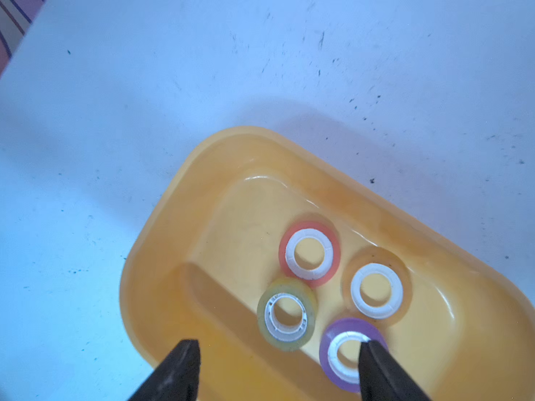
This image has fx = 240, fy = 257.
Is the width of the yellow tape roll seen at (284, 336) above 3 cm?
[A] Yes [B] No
A
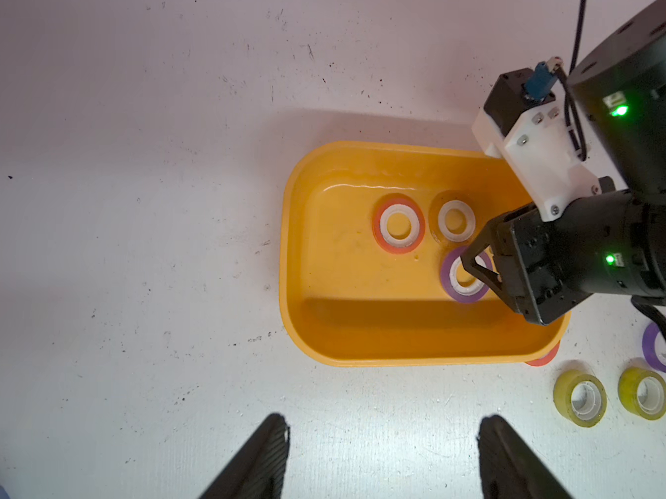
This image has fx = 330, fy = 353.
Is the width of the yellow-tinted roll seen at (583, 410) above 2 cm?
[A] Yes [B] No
A
